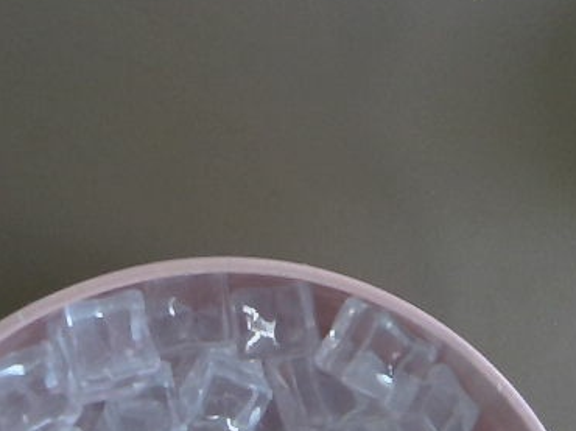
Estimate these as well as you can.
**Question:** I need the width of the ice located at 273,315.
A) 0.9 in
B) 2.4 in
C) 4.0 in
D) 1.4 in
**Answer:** A

